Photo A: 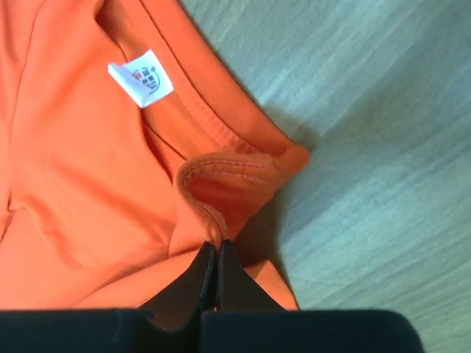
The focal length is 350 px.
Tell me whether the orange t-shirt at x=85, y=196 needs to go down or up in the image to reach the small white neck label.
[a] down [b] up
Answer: [b] up
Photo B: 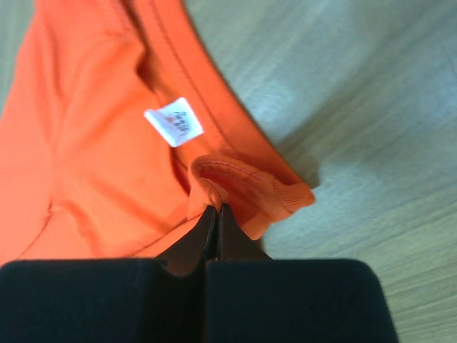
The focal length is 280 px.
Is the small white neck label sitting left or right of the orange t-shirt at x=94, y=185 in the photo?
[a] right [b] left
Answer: [a] right
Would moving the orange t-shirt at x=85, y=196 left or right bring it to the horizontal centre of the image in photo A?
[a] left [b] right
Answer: [b] right
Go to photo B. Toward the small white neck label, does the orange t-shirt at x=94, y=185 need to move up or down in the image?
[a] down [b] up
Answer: [b] up
